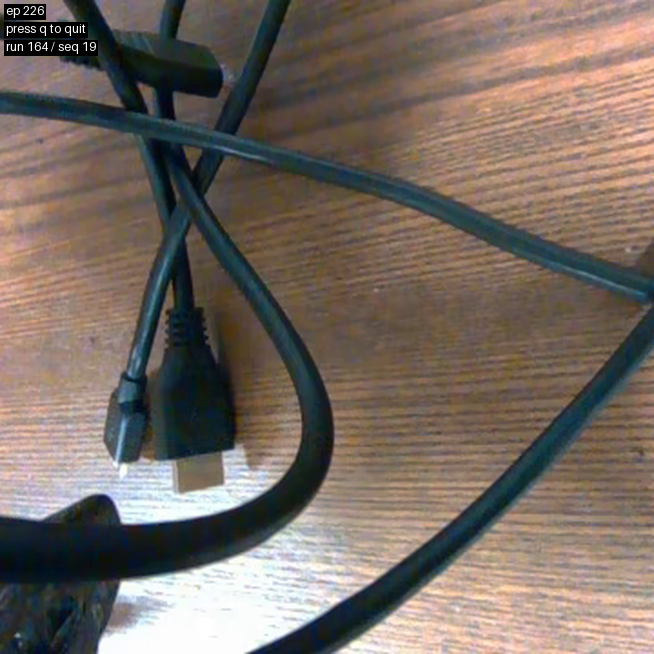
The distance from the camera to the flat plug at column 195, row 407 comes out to 17 centimeters.
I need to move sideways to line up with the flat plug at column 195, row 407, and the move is 6 centimeters left.
